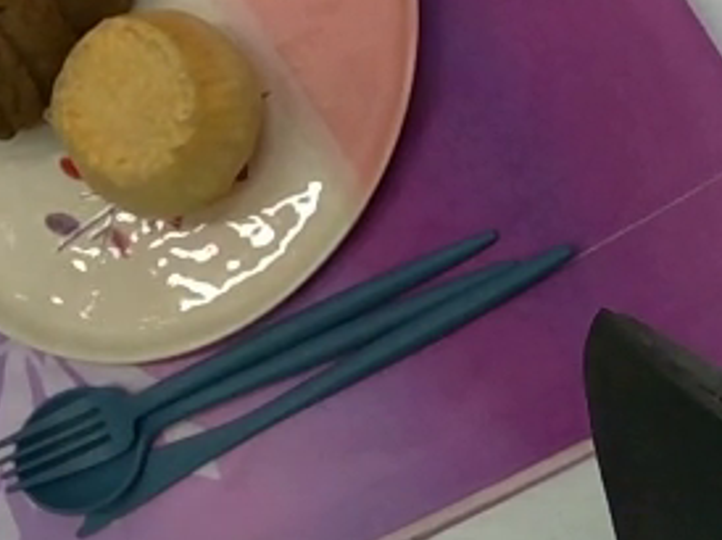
Operator: Where is the purple placemat at <583, 117> relative to the round yellow bun in the image, left or right?
Robot: right
Operator: Is the round yellow bun wider than 3 cm in width? Write 1 for yes and 0 for no.
Robot: 1
